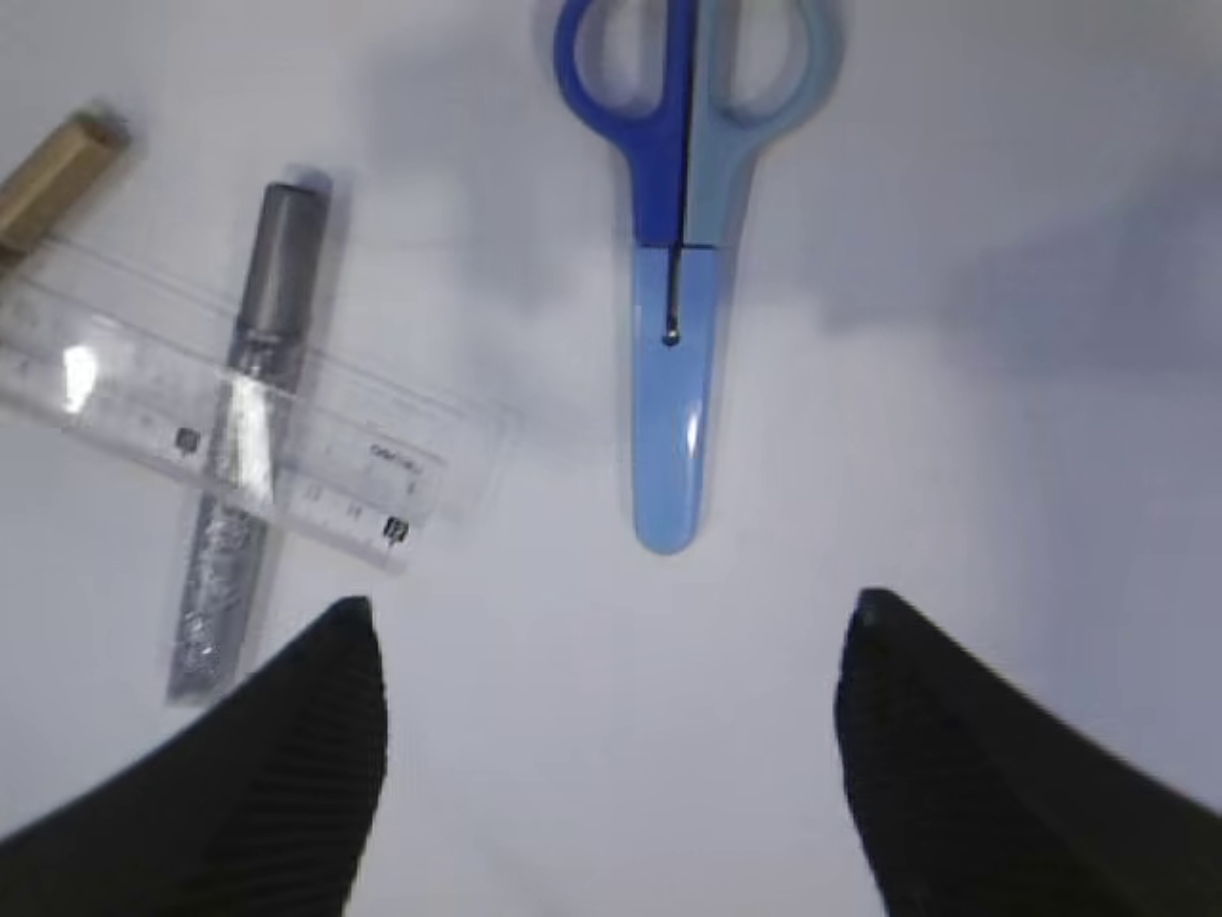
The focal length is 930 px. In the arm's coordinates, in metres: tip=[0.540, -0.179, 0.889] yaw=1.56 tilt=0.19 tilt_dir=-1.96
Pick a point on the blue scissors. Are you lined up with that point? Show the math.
Blue scissors: pixel (680, 285)
Where the gripper would land: (670, 401)
Error right in the image ≈ 0.002 m
Error up in the image ≈ 0.026 m
Image right, in the arm's axes = (cos(yaw), sin(yaw)) = (cos(1.56), sin(1.56)) = (0.011, 1.000)
Image up, in the arm's axes = (-sin(yaw), cos(yaw)) = (-1.000, 0.011)
Move = error right * image right + error up * image up = 0.002 * (0.011, 1.000) + 0.026 * (-1.000, 0.011) = (-0.026, 0.002) m
Target = tip + move = (0.540, -0.179) + (-0.026, 0.002) = (0.514, -0.177) m
Length of the move = sqrt((-0.026)^2 + 0.002^2) = 0.026 m
Lined up (within 0.02 m)? 0.026 >= 0.02, so no
